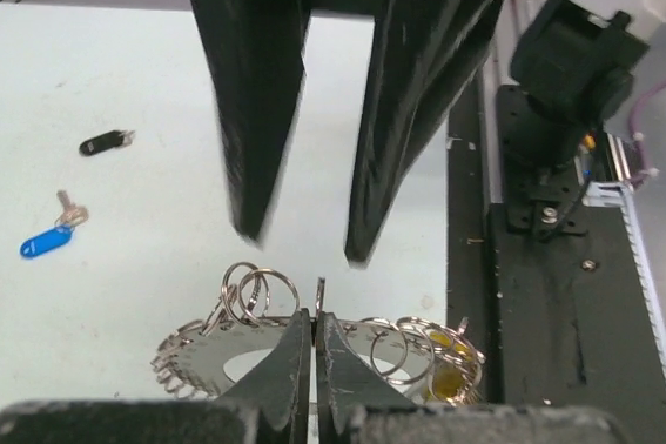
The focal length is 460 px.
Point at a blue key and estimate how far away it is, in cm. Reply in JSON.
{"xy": [54, 237], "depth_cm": 42.3}
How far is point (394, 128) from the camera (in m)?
0.10
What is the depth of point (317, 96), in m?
0.52
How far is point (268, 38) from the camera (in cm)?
10.9
